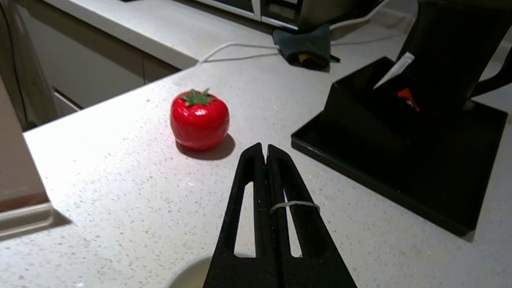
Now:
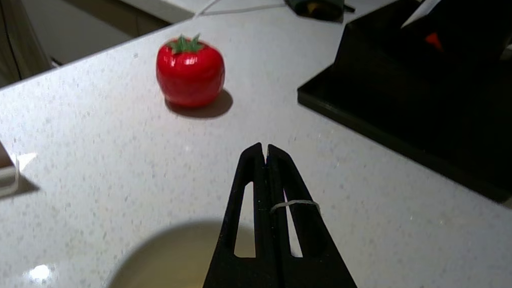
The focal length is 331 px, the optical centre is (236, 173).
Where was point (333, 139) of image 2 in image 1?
[322, 180]
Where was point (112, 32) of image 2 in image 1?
[118, 70]
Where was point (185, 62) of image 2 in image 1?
[197, 112]
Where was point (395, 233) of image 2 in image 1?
[374, 263]
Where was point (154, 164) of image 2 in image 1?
[169, 200]
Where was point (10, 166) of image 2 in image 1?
[47, 201]
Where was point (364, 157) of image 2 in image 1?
[348, 195]
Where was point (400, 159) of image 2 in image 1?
[379, 198]
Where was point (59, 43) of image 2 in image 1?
[64, 76]
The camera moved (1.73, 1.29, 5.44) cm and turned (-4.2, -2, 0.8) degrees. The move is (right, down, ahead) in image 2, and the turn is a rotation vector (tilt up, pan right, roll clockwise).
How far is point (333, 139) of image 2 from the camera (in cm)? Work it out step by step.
Same point in image 1: (322, 180)
Lens distortion: small
Corrected for the turn = (322, 180) rotated by (4.2, 2, -0.8) degrees = (334, 154)
Disparity in y = 154 - 139 = 15 px
Pixels from centre = 154 - 173 = -19 px
Depth = (focal length * move down - pixels from centre * move ahead) / disparity = (331 * 1.29 - (-19) * 5.44) / 15 = (426.99 - (-103.36)) / 15 = 530.35 / 15 = 35.4 cm
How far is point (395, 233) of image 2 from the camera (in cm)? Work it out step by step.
Same point in image 1: (374, 263)
Lens distortion: small
Corrected for the turn = (374, 263) rotated by (4.2, 2, -0.8) degrees = (386, 237)
Disparity in x = 386 - 395 = -9 px, too small to triangulate
Depth by eye: about 27.7 cm
